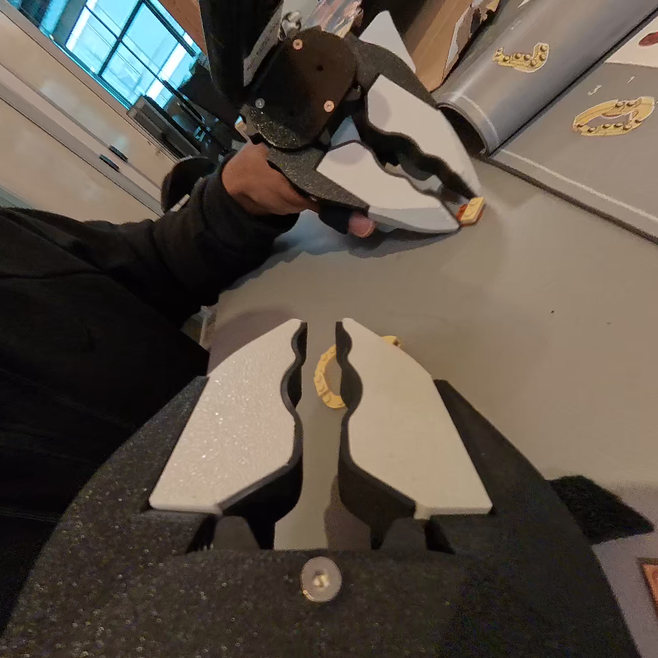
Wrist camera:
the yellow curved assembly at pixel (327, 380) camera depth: 21.9 centimeters.
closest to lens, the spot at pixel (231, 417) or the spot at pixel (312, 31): The spot at pixel (231, 417).
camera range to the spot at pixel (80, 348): 26.5 centimeters.
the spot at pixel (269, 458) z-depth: 7.0 centimeters.
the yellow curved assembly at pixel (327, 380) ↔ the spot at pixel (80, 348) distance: 20.5 centimeters.
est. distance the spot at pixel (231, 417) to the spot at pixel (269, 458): 1.6 centimeters.
